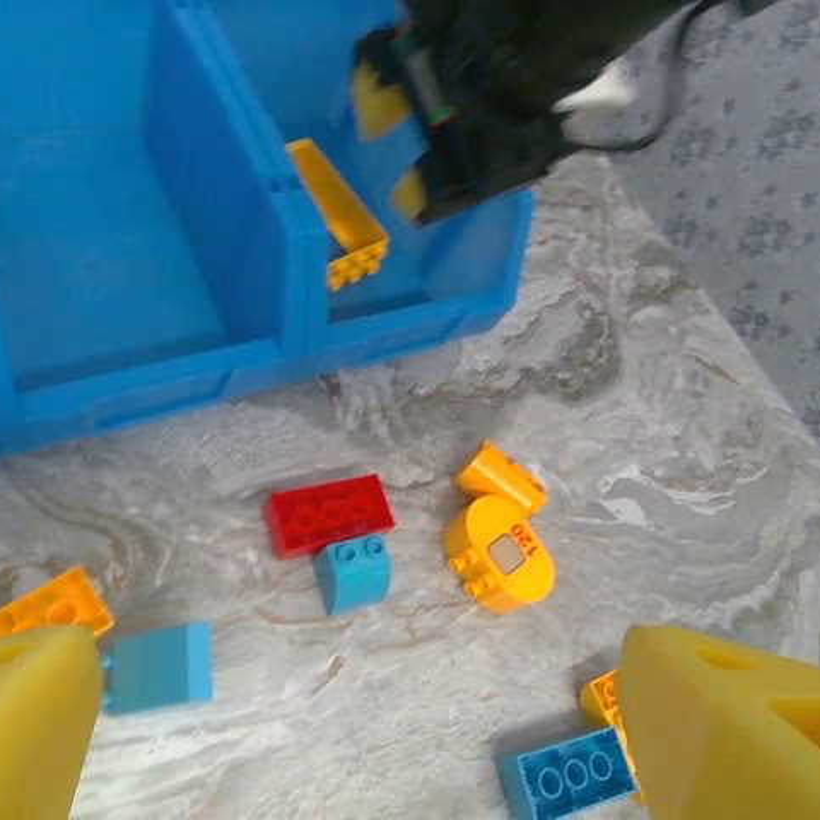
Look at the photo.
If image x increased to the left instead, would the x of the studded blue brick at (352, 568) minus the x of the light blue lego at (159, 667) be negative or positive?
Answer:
negative
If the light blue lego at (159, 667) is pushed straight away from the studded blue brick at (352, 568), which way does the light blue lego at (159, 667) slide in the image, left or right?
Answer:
left
